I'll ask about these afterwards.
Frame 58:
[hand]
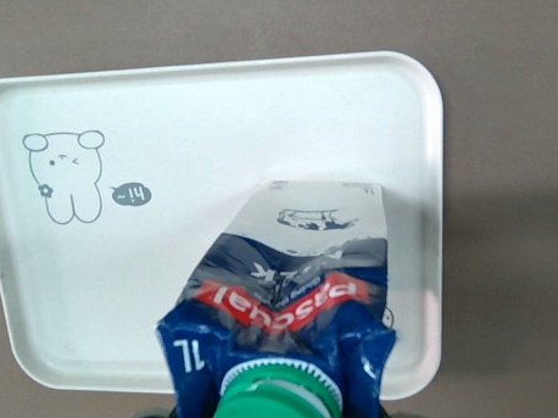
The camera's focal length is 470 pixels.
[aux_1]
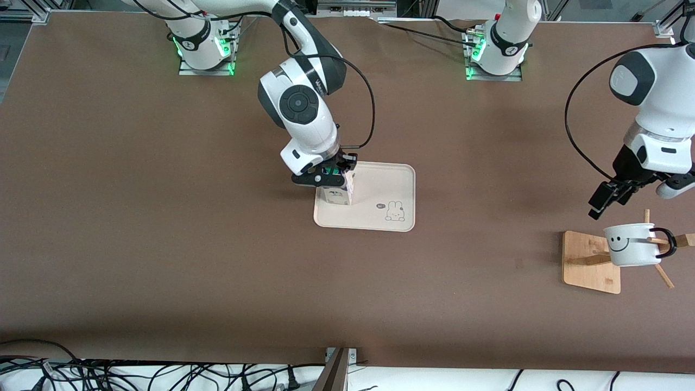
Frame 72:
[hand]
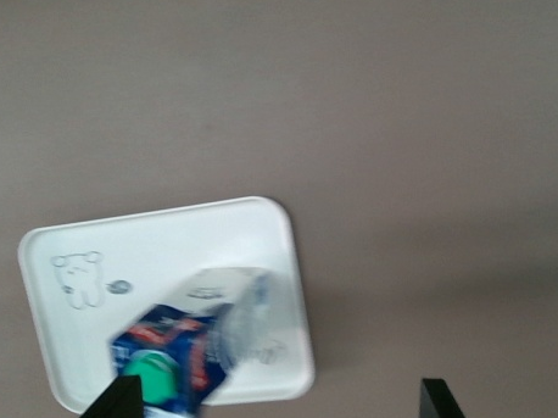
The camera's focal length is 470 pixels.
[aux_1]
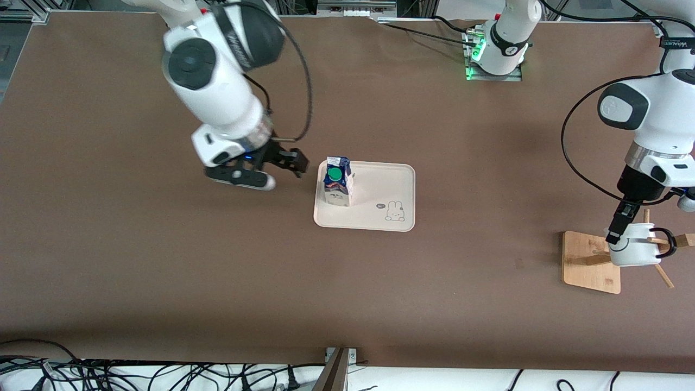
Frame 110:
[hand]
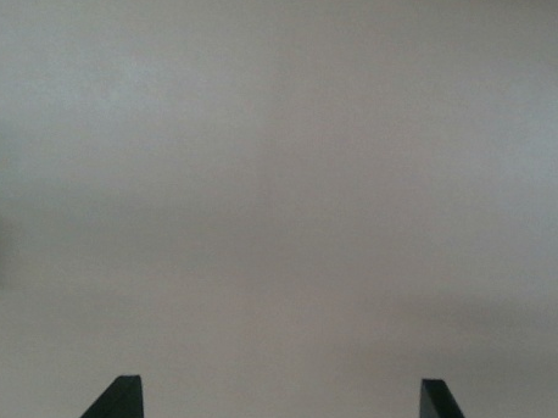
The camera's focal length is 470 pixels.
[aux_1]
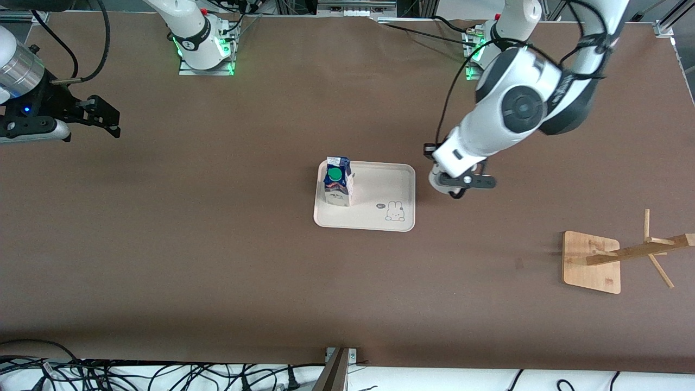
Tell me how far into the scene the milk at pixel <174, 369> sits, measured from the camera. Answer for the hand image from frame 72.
30.6 centimeters

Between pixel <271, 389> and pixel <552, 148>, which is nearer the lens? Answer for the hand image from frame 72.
Pixel <552, 148>

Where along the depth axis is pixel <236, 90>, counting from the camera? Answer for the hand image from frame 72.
48.8 centimeters

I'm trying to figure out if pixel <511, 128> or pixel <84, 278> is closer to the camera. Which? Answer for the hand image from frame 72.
Pixel <511, 128>

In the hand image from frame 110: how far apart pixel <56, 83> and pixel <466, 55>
48.2 centimeters

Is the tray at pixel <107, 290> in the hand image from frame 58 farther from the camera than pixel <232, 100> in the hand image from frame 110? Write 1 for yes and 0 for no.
0

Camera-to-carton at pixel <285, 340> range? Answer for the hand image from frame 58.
11.3 centimeters

